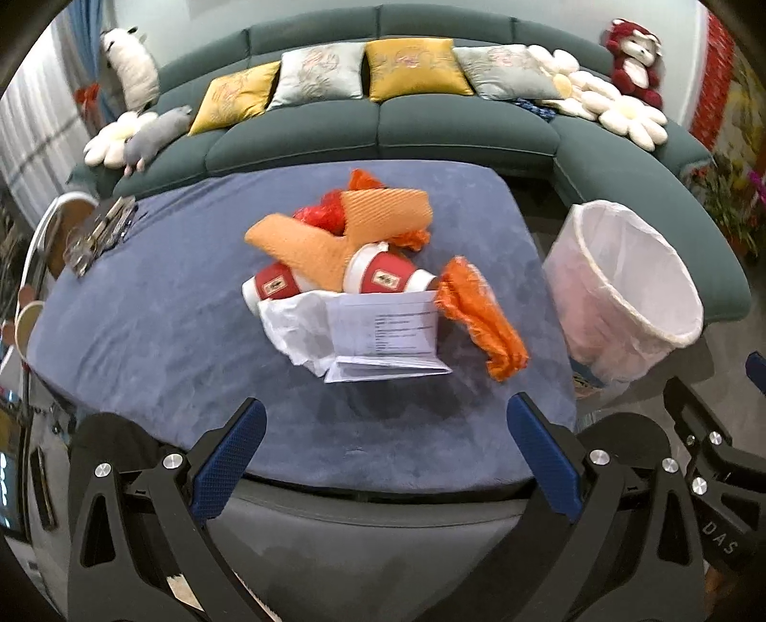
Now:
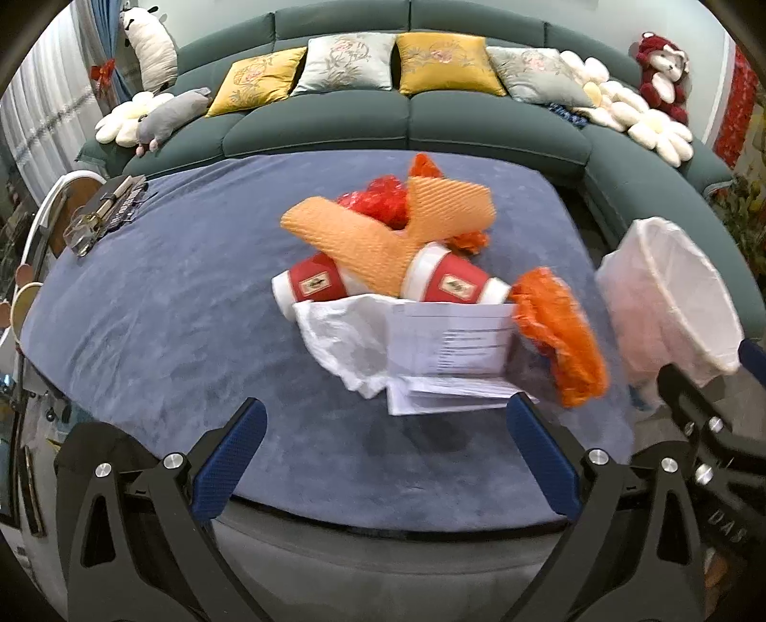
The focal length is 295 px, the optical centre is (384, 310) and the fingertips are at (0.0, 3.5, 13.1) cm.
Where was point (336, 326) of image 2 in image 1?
[290, 318]
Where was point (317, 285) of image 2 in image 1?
[276, 286]
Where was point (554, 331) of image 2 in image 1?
[466, 310]
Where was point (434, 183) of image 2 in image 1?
[367, 194]
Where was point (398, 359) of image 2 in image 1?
[341, 342]
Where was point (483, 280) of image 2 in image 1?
[409, 272]
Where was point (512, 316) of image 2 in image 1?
[433, 301]
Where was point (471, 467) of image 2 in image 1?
[407, 433]
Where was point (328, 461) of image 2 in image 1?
[287, 430]
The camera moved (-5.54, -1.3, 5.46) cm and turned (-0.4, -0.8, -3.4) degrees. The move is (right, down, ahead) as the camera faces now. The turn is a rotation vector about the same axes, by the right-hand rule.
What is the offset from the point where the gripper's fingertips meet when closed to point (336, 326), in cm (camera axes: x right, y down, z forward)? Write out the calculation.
In image 1: (290, 318)
Lens distortion: too large to triangulate
Depth ≈ 25.0 cm
Right of the camera = (x − centre x) × depth / focal length = (336 − 384) × 25.0 / 295 = -4.1 cm
Down from the camera = (y − centre y) × depth / focal length = (326 − 310) × 25.0 / 295 = 1.4 cm
Offset = (right, down, depth) − fingertips = (-4.1, 1.4, 25.0) − (0.0, 3.5, 13.1) = (-4.1, -2.1, 11.9) cm
Would closing now pinch that exact spot? no
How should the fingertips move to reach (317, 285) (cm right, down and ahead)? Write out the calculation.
In image 1: (276, 286)
Lens distortion: too large to triangulate
Depth ≈ 26.8 cm
Right of the camera = (x − centre x) × depth / focal length = (317 − 384) × 26.8 / 295 = -6.1 cm
Down from the camera = (y − centre y) × depth / focal length = (285 − 310) × 26.8 / 295 = -2.3 cm
Offset = (right, down, depth) − fingertips = (-6.1, -2.3, 26.8) − (0.0, 3.5, 13.1) = (-6.1, -5.8, 13.7) cm
Would closing now pinch that exact spot? no
